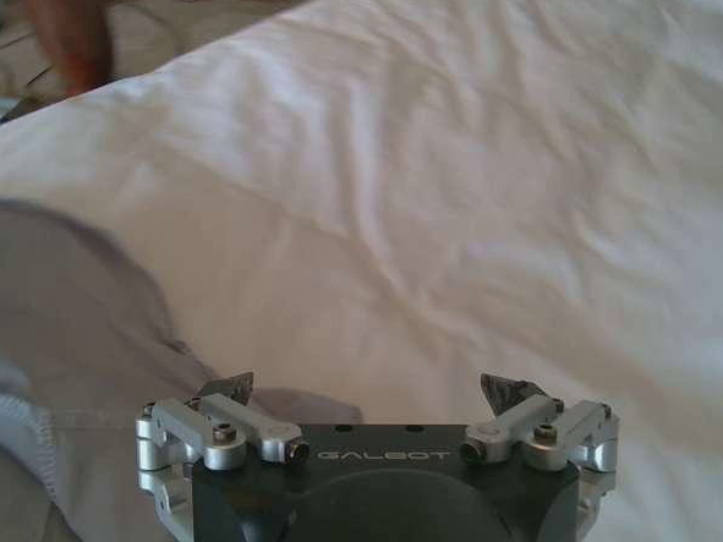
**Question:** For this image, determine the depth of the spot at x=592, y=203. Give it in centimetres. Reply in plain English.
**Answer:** The spot at x=592, y=203 has a depth from the camera of 45.7 cm.

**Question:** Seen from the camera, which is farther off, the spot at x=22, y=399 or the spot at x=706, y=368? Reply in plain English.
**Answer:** When the spot at x=22, y=399 and the spot at x=706, y=368 are compared by camera distance, the farther is the spot at x=706, y=368.

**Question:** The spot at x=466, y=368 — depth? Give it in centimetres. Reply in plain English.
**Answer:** The estimated depth of the spot at x=466, y=368 from the camera is 32.8 cm.

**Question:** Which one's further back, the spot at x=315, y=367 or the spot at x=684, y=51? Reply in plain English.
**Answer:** When the spot at x=315, y=367 and the spot at x=684, y=51 are compared by camera distance, the farther is the spot at x=684, y=51.

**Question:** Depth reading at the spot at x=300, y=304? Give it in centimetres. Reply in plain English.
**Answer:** The spot at x=300, y=304 has a depth from the camera of 34.8 cm.

